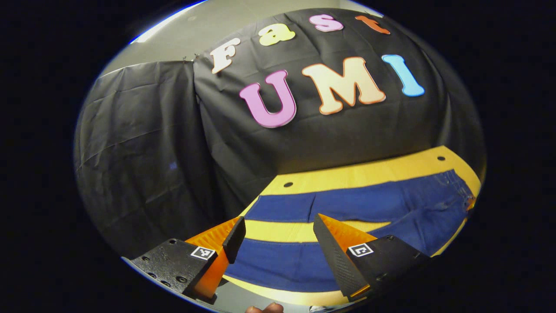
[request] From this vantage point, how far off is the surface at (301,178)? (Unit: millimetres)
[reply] 733 mm
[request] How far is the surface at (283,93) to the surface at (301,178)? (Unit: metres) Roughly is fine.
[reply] 0.51 m
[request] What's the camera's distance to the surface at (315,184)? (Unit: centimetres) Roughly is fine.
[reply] 63 cm
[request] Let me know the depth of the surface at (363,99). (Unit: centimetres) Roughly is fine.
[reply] 51 cm
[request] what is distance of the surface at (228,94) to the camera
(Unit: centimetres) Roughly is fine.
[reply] 70 cm
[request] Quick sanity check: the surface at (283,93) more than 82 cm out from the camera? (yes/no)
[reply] no
